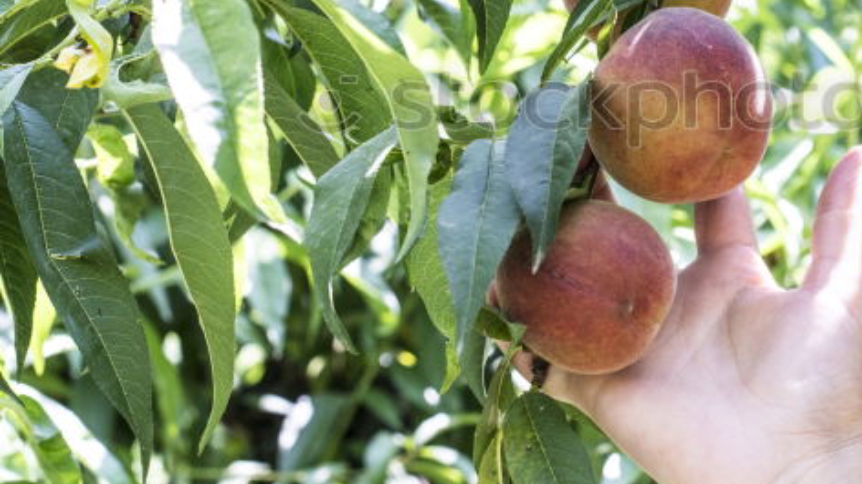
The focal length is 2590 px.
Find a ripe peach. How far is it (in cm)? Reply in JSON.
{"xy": [680, 108], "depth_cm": 99.9}
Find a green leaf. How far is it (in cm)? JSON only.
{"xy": [196, 247], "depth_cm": 89.1}
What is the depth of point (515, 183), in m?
0.91
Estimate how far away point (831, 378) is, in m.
0.99
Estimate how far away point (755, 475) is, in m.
0.98
